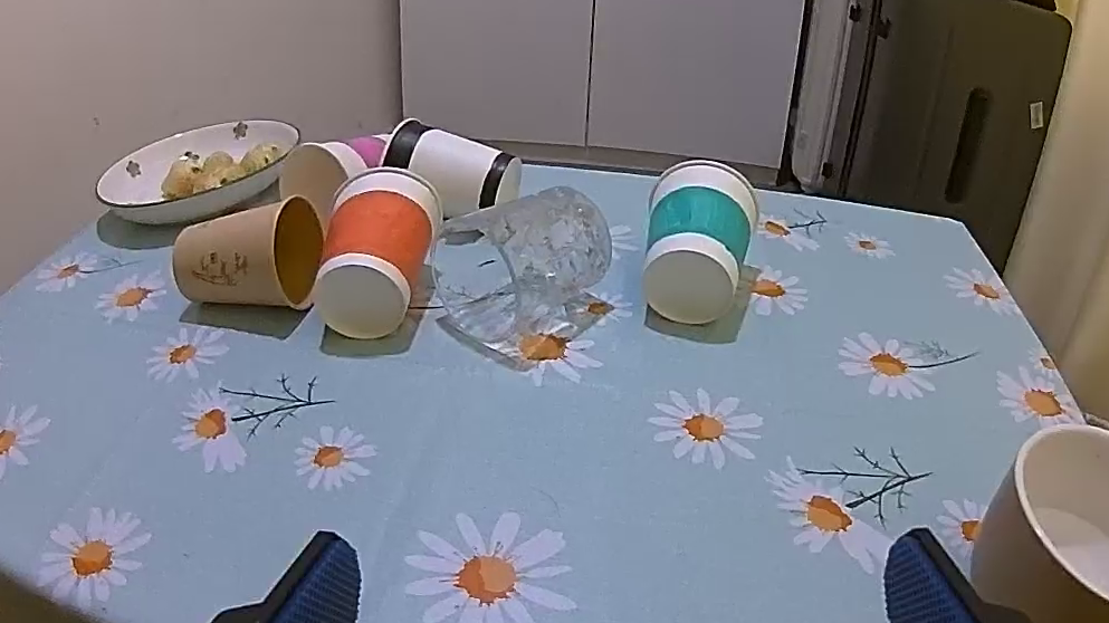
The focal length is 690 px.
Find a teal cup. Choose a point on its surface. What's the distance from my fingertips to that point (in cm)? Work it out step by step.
Where the fingertips would meet: pixel (623, 544), depth ≈ 12.9 cm
Teal cup: pixel (695, 256), depth ≈ 38.3 cm
Ahead = object depth − fingertip depth = 38.3 − 12.9 = 25.4 cm
Right of the fingertips ≈ 4.3 cm
Down from the fingertips ≈ -9.2 cm
Straight-line distance = √(ahead² + right² + down²) = √(25.4² + 4.3² + (-9.2)²) = 27.4 cm
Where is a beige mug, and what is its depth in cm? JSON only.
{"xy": [1100, 564], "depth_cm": 24.1}
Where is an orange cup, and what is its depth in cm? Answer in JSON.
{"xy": [378, 268], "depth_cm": 35.3}
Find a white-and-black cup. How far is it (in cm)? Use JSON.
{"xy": [452, 165], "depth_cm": 47.2}
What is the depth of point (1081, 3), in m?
0.905
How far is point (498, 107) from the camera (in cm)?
170.8
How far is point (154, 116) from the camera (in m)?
0.841
